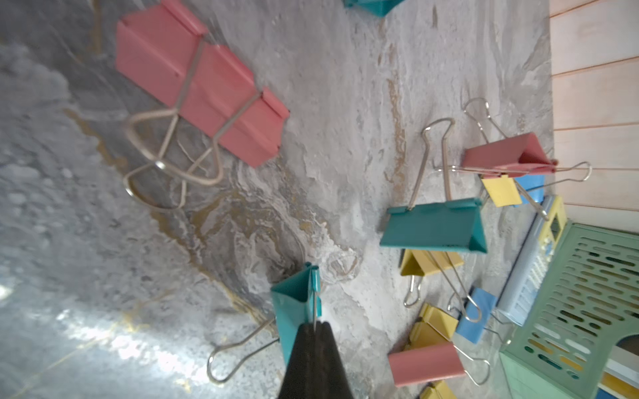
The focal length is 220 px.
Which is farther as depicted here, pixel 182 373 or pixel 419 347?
pixel 419 347

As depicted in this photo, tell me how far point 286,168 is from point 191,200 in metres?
0.041

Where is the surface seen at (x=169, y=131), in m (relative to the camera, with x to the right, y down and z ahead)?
(-0.051, -0.024, 0.079)

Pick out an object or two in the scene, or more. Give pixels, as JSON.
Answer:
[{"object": "teal binder clip", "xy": [294, 303]}]

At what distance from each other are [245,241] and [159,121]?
0.054 metres

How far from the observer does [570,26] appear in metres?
0.229

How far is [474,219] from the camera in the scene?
4.12 inches

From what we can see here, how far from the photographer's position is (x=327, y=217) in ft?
0.400

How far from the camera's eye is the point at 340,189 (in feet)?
0.403

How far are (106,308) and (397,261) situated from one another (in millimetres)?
158

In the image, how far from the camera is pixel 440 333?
18.1 cm

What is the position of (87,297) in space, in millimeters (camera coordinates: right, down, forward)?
(-78, 30, 77)

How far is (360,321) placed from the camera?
15.5cm

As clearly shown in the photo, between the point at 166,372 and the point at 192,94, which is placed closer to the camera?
the point at 192,94

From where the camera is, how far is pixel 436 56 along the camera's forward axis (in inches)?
5.54

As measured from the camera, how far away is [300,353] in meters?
0.073

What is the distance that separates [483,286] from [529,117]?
0.569ft

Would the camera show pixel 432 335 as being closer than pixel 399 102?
No
